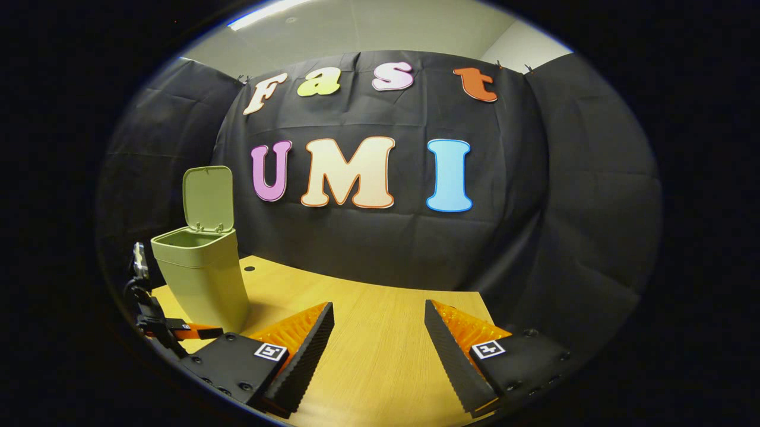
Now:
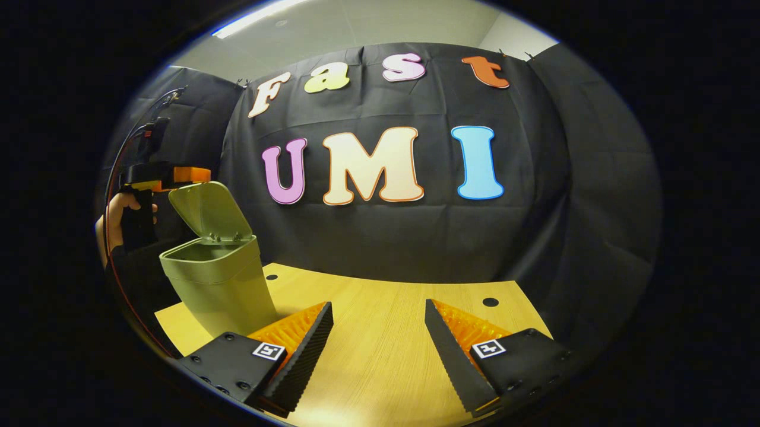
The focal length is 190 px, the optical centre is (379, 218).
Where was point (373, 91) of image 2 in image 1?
[360, 98]
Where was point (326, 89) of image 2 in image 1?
[316, 93]
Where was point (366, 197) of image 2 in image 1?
[339, 201]
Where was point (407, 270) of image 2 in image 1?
[372, 272]
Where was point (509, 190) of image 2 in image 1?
[477, 204]
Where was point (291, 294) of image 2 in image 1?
[265, 285]
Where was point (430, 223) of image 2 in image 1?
[397, 230]
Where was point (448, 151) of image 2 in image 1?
[422, 163]
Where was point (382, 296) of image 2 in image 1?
[346, 294]
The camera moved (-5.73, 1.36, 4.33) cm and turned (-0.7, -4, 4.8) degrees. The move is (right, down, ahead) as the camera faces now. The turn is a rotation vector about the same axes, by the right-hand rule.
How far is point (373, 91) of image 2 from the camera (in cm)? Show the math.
Match in image 1: (360, 98)
Lens distortion: too large to triangulate
Depth by eye: about 59.2 cm
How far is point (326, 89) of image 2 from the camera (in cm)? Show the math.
Match in image 1: (316, 93)
Lens distortion: too large to triangulate
Depth by eye: about 62.6 cm
